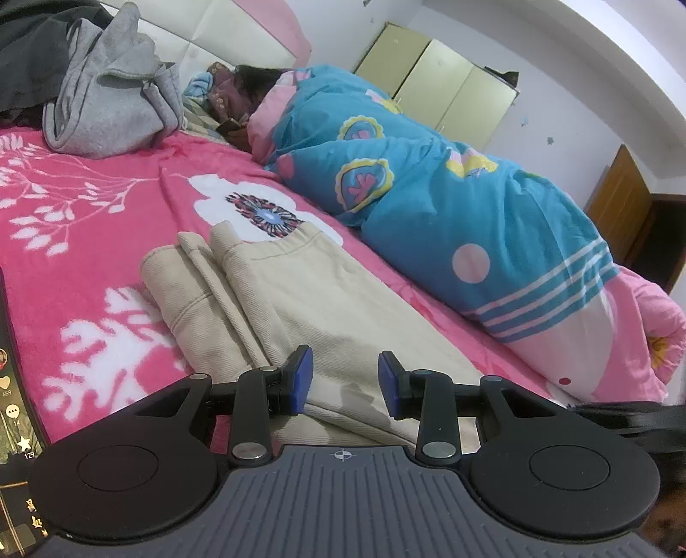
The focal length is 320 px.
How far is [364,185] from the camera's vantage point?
558 millimetres

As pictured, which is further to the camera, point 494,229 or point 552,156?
point 552,156

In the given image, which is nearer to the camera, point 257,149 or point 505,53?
point 257,149

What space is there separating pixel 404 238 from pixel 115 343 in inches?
17.92

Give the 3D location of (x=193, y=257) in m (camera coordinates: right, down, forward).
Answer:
(-0.075, -0.012, 0.149)

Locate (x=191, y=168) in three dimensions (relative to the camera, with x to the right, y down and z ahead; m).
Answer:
(-0.229, -0.169, 0.423)

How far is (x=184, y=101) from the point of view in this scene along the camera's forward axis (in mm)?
706

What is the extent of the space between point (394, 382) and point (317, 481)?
5.8 cm

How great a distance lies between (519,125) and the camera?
7.144 feet

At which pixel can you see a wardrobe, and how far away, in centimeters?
[446,85], 186.3 centimeters

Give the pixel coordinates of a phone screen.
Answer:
(12,407)

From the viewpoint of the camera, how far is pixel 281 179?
0.62m

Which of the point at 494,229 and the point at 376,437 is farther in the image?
the point at 494,229

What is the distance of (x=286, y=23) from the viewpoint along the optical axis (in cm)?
101.9

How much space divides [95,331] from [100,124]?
0.941ft

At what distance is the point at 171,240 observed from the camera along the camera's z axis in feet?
0.76

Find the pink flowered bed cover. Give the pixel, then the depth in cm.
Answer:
[86,206], 19.1 cm

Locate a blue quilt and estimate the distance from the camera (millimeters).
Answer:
[428,192], 519 millimeters

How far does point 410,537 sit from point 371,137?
74.0 centimetres

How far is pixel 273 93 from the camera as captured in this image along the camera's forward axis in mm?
746

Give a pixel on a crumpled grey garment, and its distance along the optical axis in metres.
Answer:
[111, 94], 0.267 metres

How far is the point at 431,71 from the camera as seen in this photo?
1.84 metres
